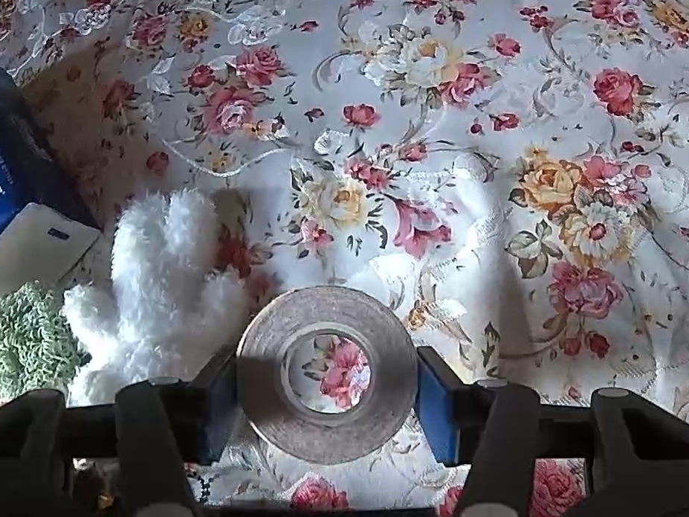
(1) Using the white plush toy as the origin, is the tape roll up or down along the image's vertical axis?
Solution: down
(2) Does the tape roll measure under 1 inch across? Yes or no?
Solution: no
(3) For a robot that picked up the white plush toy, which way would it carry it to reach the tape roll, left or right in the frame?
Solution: right
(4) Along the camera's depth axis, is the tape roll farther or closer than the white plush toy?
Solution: closer
